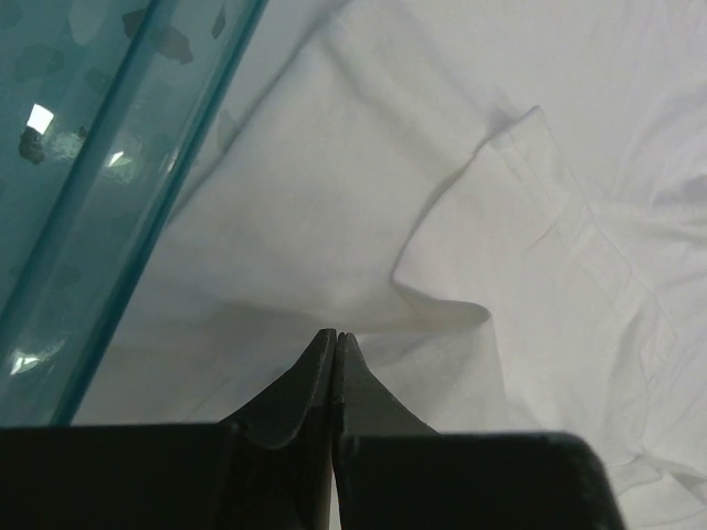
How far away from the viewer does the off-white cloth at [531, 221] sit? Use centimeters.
20.1cm
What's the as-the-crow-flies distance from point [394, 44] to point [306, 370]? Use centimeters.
12.8cm
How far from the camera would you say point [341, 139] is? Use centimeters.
16.1cm
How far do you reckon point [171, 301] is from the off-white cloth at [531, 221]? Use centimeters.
15.8cm
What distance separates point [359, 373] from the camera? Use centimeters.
10.2cm
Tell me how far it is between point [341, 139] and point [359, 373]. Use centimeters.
9.4cm
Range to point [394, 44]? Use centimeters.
16.4cm
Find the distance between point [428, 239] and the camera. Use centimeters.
18.1cm
